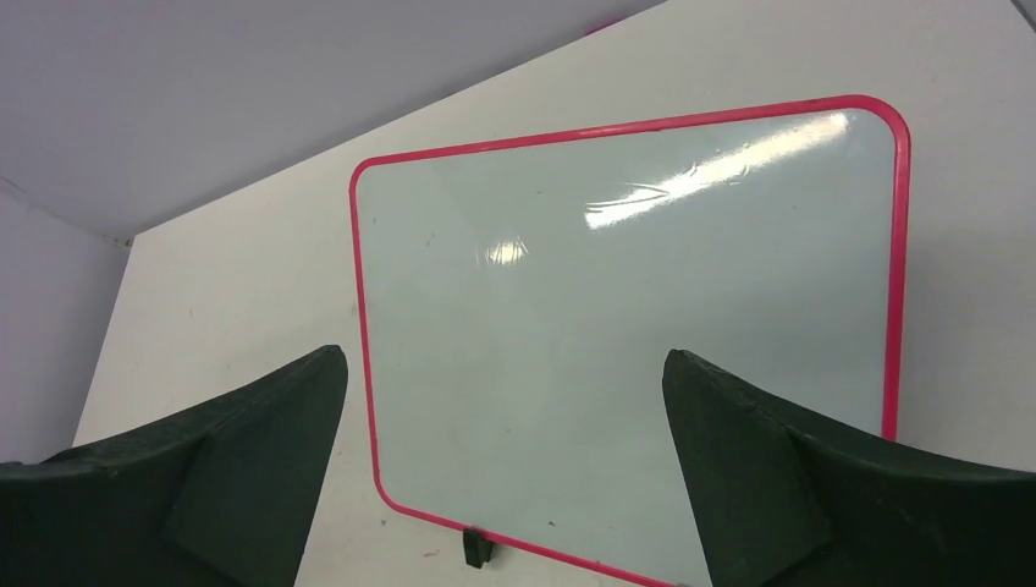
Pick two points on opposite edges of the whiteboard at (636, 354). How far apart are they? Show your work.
True size ≈ 35.1 cm
Edge pixels: (366, 381), (900, 329)
Apparent size = √((900 − 366)² + (381 − 329)²) = 537 px
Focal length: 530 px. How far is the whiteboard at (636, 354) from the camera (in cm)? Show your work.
Depth = focal length × true size ÷ apparent size = 530 × 35.1 ÷ 537 = 34.6 cm
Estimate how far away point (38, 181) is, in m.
0.747
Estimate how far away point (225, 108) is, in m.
0.652
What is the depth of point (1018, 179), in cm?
35.3
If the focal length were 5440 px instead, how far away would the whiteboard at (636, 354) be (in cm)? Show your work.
Depth = focal length × true size ÷ apparent size = 5440 × 35.1 ÷ 537 = 355.6 cm
